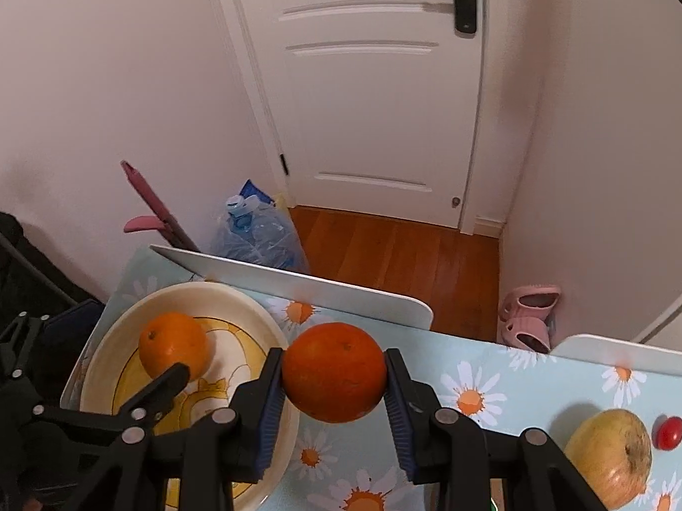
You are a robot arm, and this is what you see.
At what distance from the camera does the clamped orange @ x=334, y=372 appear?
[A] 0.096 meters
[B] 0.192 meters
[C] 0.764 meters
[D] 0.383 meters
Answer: [A]
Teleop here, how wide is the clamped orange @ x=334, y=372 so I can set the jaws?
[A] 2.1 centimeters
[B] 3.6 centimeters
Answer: [B]
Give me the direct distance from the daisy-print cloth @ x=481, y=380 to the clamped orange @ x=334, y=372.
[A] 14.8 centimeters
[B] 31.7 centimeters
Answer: [A]
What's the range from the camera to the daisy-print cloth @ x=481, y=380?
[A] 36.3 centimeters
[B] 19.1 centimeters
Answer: [B]
